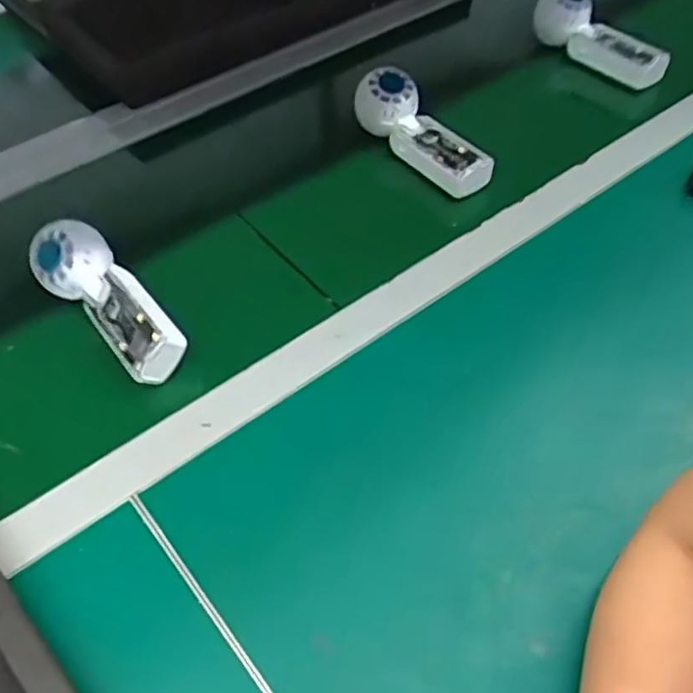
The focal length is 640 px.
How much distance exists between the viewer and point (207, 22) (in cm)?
119.1

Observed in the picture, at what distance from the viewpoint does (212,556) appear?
0.40 meters

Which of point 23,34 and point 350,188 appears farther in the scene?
point 23,34

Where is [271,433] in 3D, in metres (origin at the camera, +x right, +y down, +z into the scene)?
(-0.055, 0.064, 0.467)

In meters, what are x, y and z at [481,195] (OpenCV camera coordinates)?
(0.133, -0.148, 0.651)

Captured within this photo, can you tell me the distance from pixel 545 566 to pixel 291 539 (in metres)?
0.16

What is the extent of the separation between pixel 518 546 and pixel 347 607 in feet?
0.38

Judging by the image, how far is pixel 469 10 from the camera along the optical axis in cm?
101.6

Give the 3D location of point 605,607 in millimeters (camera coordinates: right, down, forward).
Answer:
(137, 138, 334)

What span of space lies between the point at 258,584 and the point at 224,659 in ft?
0.15

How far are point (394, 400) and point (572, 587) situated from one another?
0.18 m

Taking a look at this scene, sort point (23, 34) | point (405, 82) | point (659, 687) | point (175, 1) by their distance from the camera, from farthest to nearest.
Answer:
point (175, 1)
point (23, 34)
point (405, 82)
point (659, 687)

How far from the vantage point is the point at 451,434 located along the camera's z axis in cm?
47.7

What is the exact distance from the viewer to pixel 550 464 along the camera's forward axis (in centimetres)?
45.1

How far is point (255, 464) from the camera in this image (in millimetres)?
449

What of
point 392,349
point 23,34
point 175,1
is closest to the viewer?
point 392,349

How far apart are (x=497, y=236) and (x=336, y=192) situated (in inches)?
7.55

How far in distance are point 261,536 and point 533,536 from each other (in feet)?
0.57

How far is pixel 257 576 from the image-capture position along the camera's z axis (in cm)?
39.2

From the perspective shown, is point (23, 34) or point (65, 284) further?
point (23, 34)

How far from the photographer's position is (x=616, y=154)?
27.74 inches

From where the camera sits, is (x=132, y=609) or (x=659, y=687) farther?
(x=132, y=609)

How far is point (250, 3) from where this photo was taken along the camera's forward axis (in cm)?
106.2
